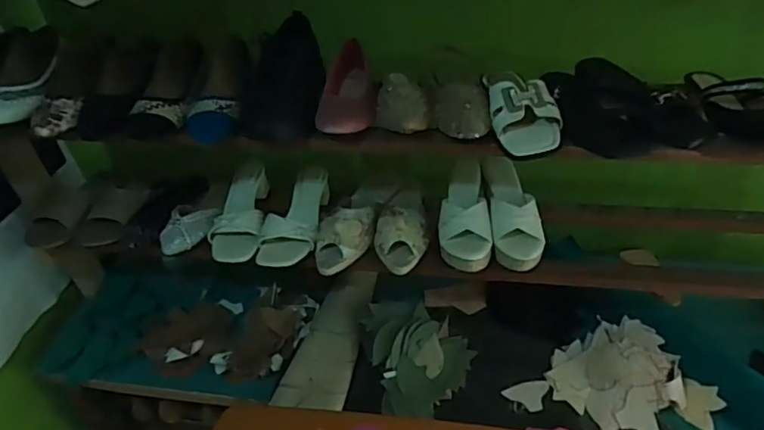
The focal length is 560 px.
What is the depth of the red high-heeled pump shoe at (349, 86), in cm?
84.4
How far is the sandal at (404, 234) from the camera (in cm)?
97.2
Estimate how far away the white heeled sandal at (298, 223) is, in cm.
100.0
